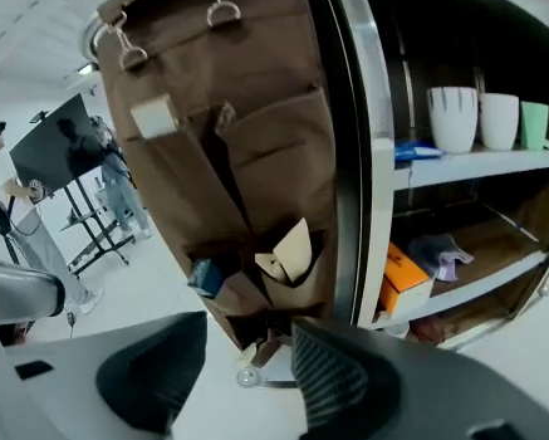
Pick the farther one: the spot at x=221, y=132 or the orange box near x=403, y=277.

orange box near x=403, y=277

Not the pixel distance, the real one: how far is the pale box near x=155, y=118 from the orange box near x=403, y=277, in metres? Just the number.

0.434

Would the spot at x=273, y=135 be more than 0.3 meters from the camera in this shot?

No.

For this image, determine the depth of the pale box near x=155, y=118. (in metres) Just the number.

0.121

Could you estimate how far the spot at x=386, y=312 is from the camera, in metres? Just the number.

0.333

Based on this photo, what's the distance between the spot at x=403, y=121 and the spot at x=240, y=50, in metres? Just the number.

0.621

